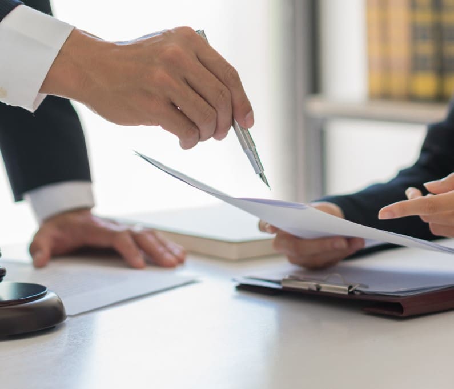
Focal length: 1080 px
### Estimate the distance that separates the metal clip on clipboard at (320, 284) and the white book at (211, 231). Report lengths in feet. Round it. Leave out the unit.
1

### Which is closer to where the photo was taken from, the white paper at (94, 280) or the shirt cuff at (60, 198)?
white paper

